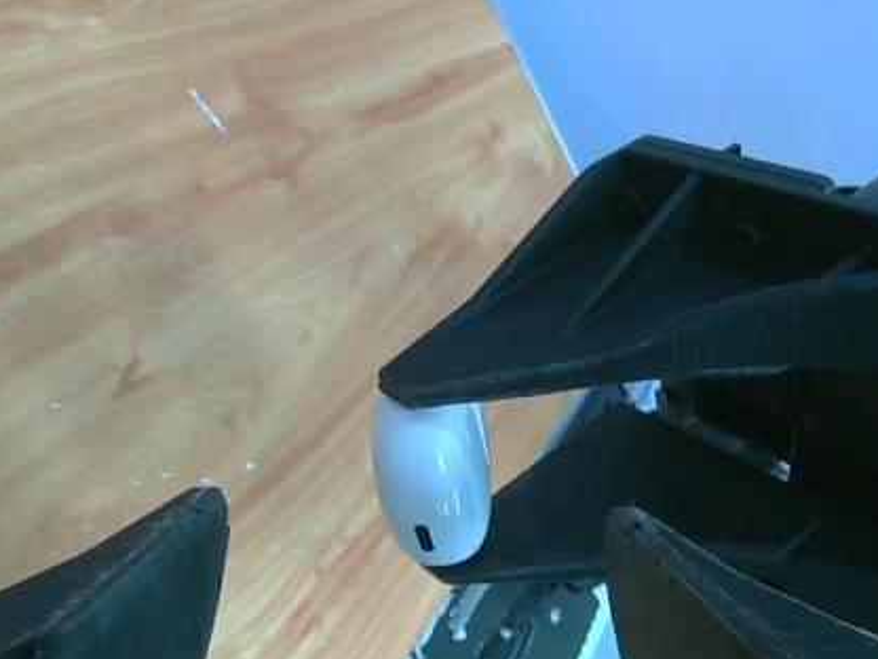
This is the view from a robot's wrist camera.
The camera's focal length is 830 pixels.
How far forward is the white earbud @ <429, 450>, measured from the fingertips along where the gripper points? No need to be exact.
2 cm
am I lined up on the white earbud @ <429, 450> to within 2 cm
yes
